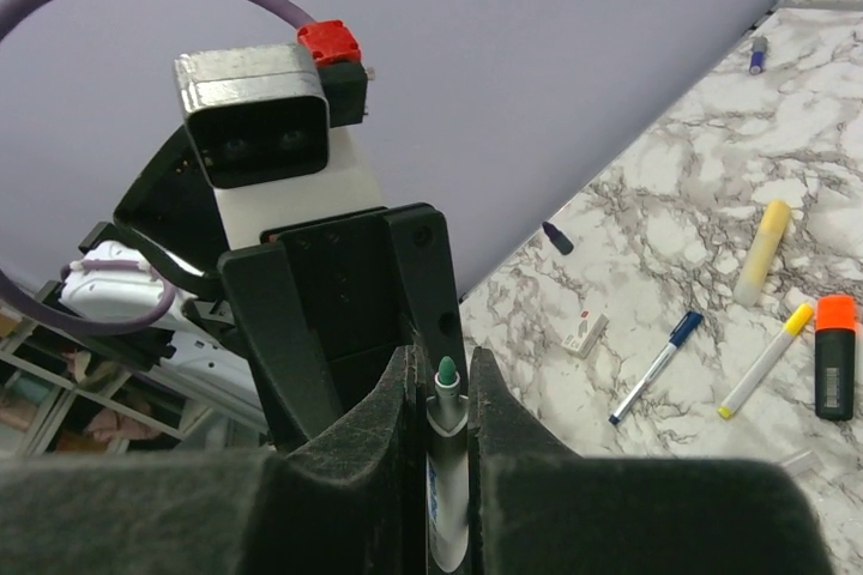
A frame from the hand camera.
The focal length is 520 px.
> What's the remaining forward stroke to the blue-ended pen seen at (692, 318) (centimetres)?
23.3 centimetres
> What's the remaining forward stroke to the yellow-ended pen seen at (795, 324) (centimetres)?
18.4 centimetres
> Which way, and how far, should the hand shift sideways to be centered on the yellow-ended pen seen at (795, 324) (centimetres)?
28.7 centimetres to the right
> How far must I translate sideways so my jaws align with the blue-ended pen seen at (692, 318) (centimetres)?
22.8 centimetres to the right
